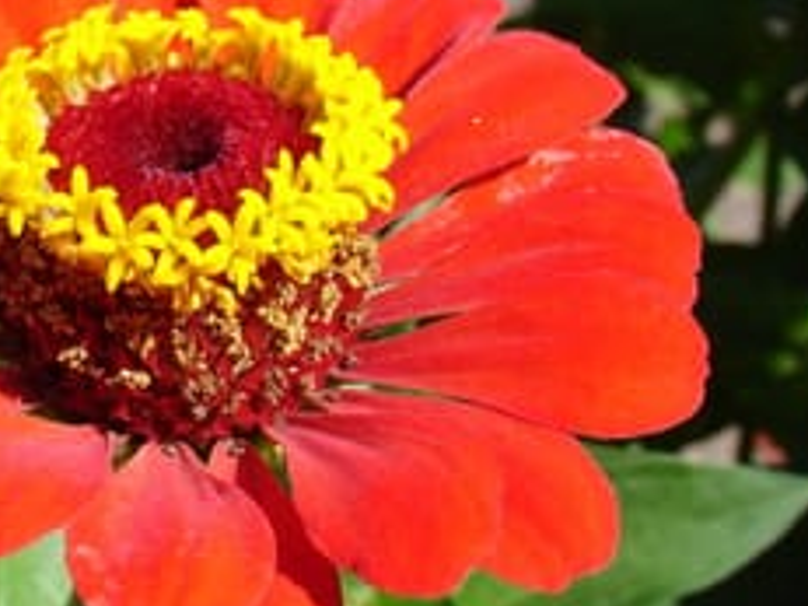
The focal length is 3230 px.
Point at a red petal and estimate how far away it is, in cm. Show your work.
Position in the image: (557, 359)
Opposite edges: (351, 355), (704, 362)
Span in the image = sqrt((704 - 351)^2 + (362 - 355)^2) = 353 px
Real span: about 2.3 cm
Depth = focal length * real span / span in the image = 3230 * 2.3 / 353 = 21.0 cm
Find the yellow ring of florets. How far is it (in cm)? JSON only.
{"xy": [183, 229], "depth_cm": 21.2}
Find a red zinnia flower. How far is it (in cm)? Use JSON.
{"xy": [176, 295], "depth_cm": 21.4}
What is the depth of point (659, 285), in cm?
20.8
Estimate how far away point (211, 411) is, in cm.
21.5
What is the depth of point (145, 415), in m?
0.216
